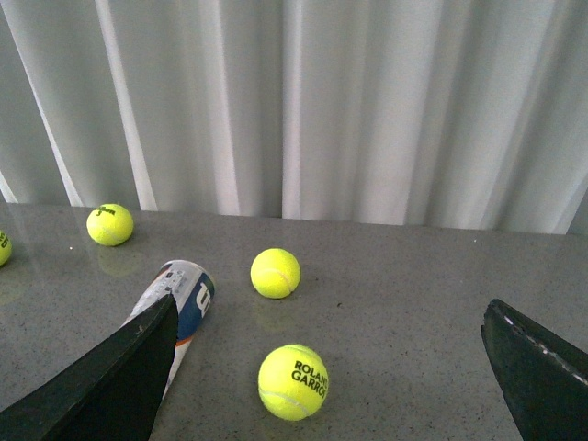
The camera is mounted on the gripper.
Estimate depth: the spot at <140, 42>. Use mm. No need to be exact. 559 millimeters
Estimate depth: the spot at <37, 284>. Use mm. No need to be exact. 529 millimeters
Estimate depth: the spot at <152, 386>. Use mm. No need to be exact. 87 millimeters
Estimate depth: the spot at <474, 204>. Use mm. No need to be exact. 676 millimeters
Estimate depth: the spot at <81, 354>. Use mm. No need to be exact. 421 millimeters
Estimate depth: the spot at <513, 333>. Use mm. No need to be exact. 86 millimeters
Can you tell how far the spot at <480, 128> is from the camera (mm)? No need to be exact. 612 millimeters
